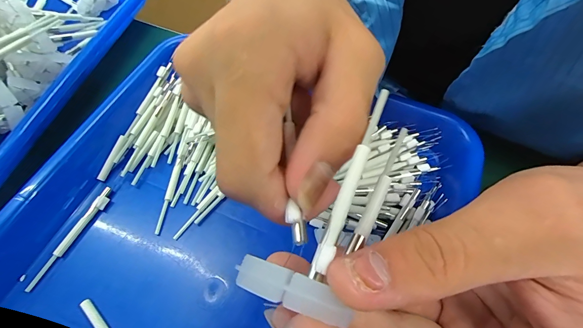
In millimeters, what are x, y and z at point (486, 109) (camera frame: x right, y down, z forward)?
(126, -35, 204)

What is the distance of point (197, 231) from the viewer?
0.662 ft

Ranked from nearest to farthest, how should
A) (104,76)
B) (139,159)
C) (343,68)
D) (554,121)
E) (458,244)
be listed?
(458,244) < (343,68) < (554,121) < (139,159) < (104,76)

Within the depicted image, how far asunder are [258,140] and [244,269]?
3.9 cm

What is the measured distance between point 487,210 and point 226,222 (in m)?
0.152

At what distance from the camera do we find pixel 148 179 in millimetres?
219

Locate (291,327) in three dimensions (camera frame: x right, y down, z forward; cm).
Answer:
(0.0, 4.1, 8.0)

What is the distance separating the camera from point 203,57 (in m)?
0.106

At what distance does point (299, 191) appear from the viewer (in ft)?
0.335

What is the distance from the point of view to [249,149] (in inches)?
3.87

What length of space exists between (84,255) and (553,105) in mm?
285

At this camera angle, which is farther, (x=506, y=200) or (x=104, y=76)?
(x=104, y=76)

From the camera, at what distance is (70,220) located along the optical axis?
20.1 cm

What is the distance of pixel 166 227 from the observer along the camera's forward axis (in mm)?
203

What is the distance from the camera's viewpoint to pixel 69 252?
193 millimetres

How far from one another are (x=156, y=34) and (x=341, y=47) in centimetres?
24.6

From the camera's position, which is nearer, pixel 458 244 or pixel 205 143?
pixel 458 244

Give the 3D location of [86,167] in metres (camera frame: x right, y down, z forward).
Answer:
(-0.135, 0.002, 0.208)

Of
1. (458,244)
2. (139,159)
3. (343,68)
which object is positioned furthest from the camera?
(139,159)

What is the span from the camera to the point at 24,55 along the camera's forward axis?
8.68 inches

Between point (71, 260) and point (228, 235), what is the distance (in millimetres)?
95

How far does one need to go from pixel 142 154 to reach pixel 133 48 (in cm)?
12.5

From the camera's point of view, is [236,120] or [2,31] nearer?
[236,120]
